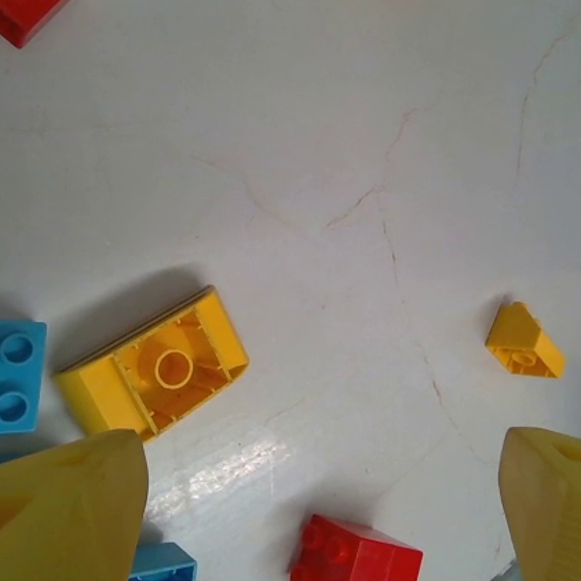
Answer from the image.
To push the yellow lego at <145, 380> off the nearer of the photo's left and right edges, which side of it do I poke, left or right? right
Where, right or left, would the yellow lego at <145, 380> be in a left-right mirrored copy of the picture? right
